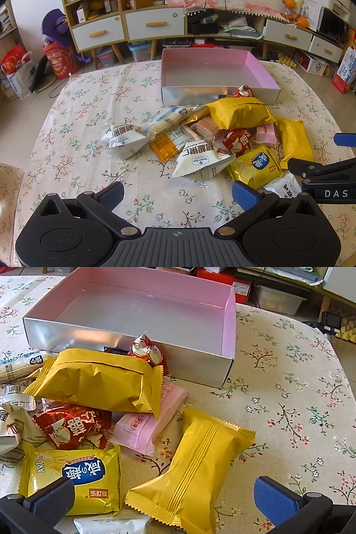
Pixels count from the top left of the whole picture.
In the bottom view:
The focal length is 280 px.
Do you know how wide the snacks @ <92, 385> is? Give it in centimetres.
4.7 centimetres
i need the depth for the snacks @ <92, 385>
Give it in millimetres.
217 millimetres
